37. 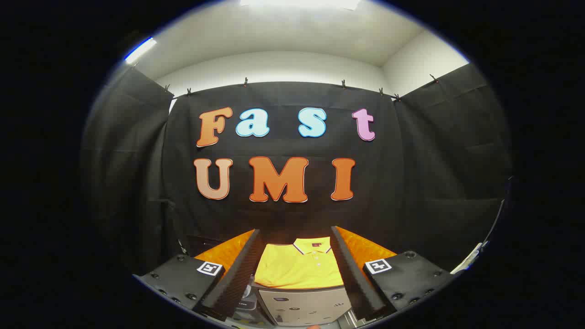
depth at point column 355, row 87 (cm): 105.9
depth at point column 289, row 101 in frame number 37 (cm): 99.9
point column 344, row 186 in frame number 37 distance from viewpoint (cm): 94.7
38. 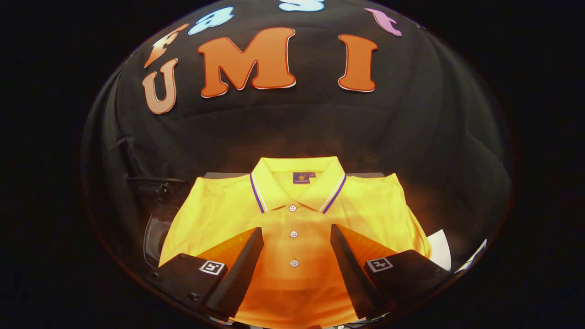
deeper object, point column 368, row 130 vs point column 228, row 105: point column 368, row 130
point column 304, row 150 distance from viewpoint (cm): 64.9
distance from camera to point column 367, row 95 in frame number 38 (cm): 48.5
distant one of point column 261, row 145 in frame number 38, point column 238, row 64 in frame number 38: point column 261, row 145 in frame number 38
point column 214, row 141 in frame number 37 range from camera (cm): 93.2
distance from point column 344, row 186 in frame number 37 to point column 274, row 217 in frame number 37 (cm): 52.1
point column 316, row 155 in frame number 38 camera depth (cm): 66.4
